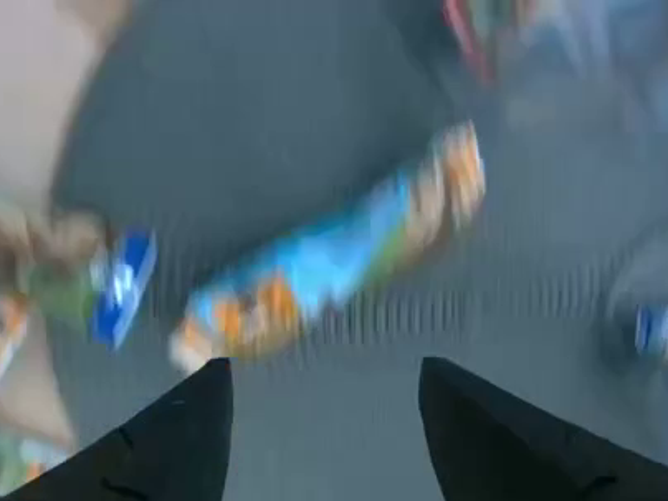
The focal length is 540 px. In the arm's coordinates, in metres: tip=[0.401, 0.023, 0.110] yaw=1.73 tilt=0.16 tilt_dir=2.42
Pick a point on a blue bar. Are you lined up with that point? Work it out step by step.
Blue bar: at (333, 268)
Spot straight below the gripper: (287, 282)
Gap right in the image ≈ 0.016 m
Gap up in the image ≈ 0.006 m
Image right, in the arm's axes = (cos(yaw), sin(yaw)) = (cos(1.73), sin(1.73)) = (-0.159, 0.987)
Image up, in the arm's axes = (-sin(yaw), cos(yaw)) = (-0.987, -0.159)
Move = gap right * image right + gap up * image up = 0.016 * (-0.159, 0.987) + 0.006 * (-0.987, -0.159) = (-0.008, 0.015) m
Target = tip + move = (0.401, 0.023) + (-0.008, 0.015) = (0.393, 0.038) m
Length of the move = sqrt((-0.008)^2 + 0.015^2) = 0.017 m
Lined up (within 0.02 m)? 0.017 < 0.02, so yes
